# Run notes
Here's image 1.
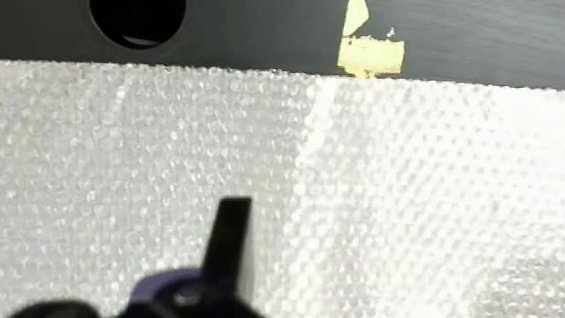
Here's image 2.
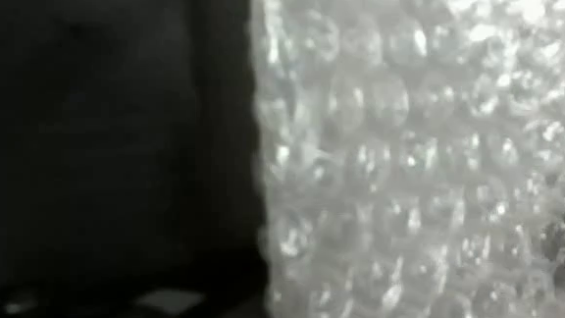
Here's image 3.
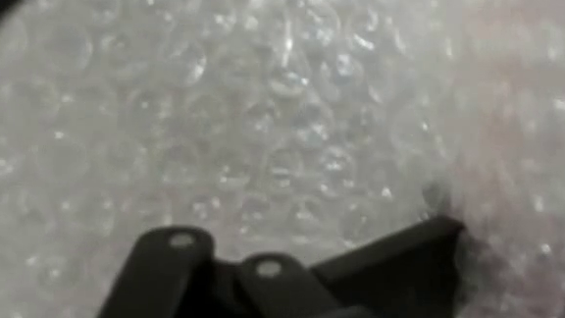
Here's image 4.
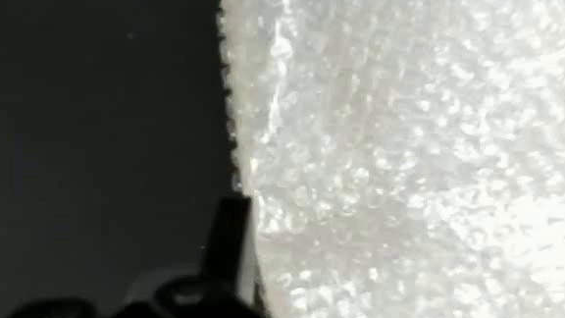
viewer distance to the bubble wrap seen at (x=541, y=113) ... 33.0 cm
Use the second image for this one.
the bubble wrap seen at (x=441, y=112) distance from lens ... 14.7 cm
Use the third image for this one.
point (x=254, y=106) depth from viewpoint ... 17.9 cm
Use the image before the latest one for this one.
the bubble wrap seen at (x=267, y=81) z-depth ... 17.9 cm
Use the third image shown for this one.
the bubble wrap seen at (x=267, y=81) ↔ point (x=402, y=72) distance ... 3.4 cm
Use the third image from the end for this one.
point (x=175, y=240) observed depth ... 14.6 cm
